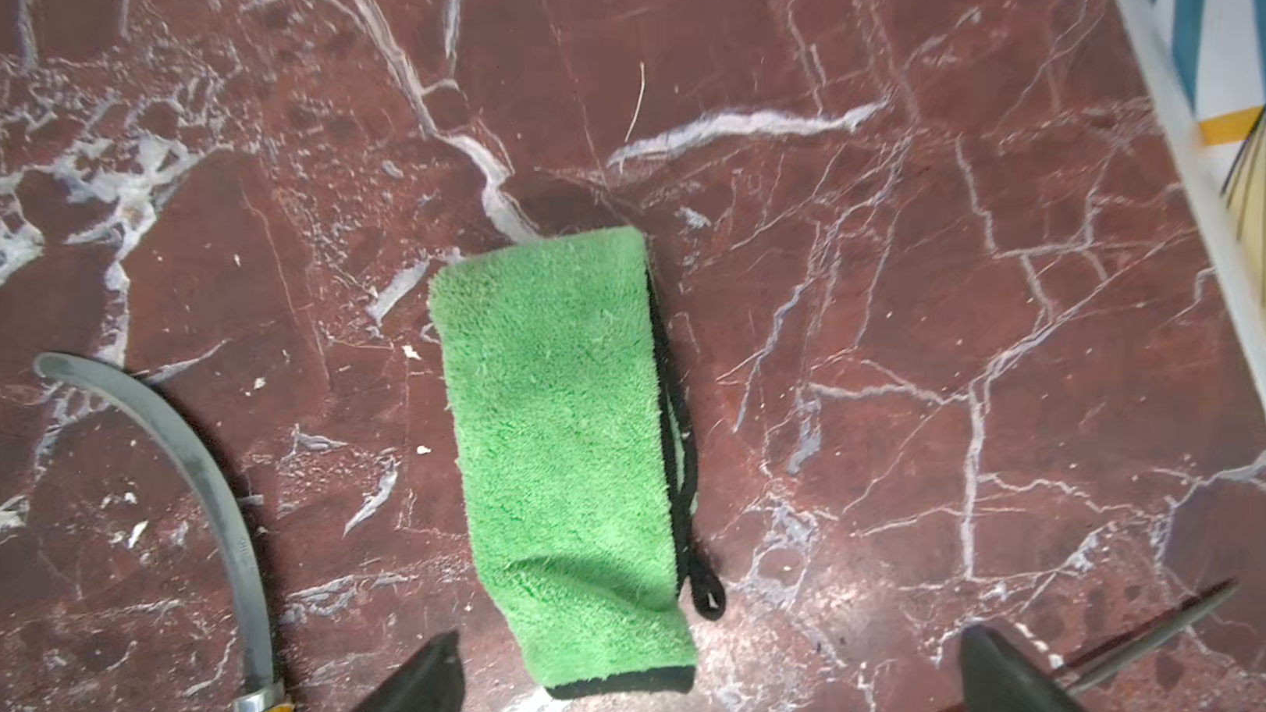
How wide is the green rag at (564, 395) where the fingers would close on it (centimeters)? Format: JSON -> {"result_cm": 8.8}
